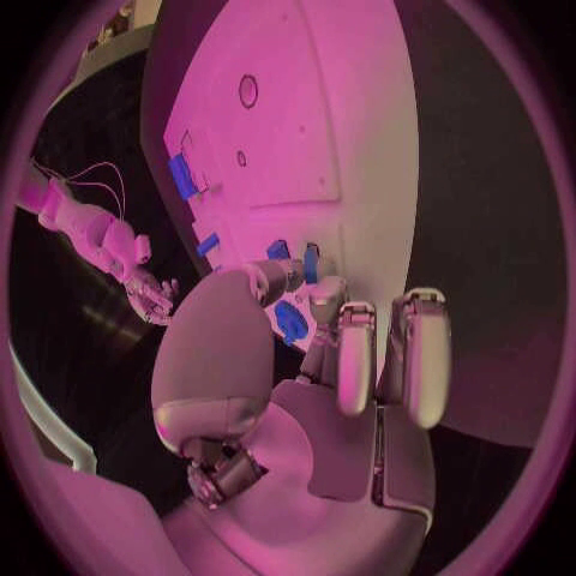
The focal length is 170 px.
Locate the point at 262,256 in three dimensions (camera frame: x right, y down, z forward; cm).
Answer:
(-3.5, -3.4, 19.7)

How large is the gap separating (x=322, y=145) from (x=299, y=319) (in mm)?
170

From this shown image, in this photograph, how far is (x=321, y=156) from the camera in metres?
0.091

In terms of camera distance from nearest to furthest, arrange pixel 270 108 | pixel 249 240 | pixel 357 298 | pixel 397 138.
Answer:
pixel 397 138
pixel 270 108
pixel 357 298
pixel 249 240

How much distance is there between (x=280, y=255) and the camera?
0.502 feet

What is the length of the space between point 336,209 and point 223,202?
155 millimetres

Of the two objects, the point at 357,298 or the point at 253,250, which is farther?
the point at 253,250

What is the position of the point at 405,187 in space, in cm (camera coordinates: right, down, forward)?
(6.8, -4.9, 7.4)

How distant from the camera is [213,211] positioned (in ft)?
0.741

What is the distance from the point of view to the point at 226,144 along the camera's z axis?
133 millimetres

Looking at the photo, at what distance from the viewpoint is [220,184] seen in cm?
17.5

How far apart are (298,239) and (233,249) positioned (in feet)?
0.437

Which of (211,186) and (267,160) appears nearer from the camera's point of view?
(267,160)

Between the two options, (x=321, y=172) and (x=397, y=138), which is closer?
(x=397, y=138)

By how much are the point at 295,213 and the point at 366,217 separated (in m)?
0.059

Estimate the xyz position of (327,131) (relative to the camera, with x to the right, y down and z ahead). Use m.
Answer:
(0.022, -0.078, 0.080)

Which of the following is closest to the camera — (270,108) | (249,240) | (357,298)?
(270,108)

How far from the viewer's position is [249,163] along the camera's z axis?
12.9cm

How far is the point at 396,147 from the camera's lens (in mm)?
66

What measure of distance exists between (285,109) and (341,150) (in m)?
0.045

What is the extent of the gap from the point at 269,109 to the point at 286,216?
0.243 feet

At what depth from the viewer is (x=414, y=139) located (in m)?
0.058

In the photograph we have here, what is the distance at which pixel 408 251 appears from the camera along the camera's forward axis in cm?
9.2
